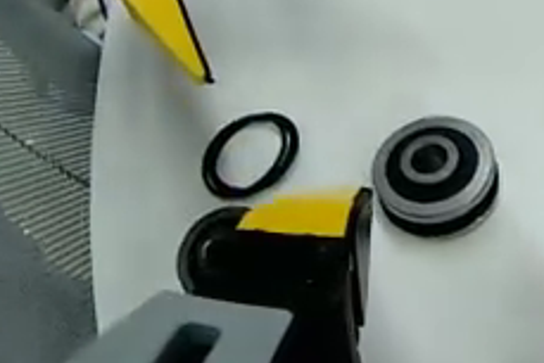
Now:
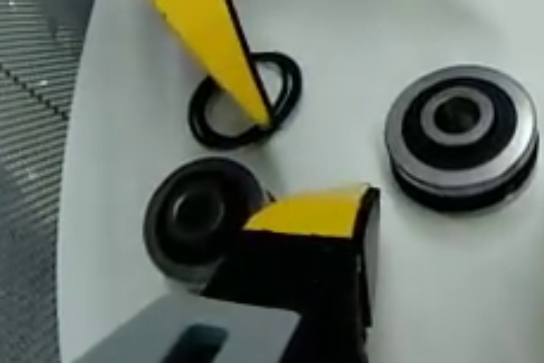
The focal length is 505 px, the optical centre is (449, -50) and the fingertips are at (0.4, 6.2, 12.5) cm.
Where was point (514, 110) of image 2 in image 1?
[476, 152]
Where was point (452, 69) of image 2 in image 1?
[425, 120]
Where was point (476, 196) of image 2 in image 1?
[447, 222]
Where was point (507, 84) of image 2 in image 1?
[471, 131]
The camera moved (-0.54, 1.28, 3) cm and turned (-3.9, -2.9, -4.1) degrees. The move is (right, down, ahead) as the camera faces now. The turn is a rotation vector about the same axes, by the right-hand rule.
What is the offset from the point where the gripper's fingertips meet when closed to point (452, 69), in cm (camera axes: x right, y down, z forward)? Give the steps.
Match in image 1: (425, 120)
Lens distortion: too large to triangulate
Estimated depth ~ 14.9 cm
Right of the camera = (x - centre x) * depth / focal length = (452 - 449) * 14.9 / 505 = 0.1 cm
Down from the camera = (y - centre y) * depth / focal length = (69 - (-50)) * 14.9 / 505 = 3.5 cm
From the fingertips = (right, down, depth) - fingertips = (0.1, 3.5, 14.9) - (0.4, 6.2, 12.5) = (-0.3, -2.7, 2.4) cm
Would the fingertips close on that exact spot? no
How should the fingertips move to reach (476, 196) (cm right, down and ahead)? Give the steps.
Match in image 1: (447, 222)
Lens distortion: too large to triangulate
Estimated depth ~ 12.1 cm
Right of the camera ~ 0.7 cm
Down from the camera ~ 6.5 cm
From the fingertips = (right, down, depth) - fingertips = (0.7, 6.5, 12.1) - (0.4, 6.2, 12.5) = (0.3, 0.3, -0.4) cm
Would the fingertips close on that exact spot? yes
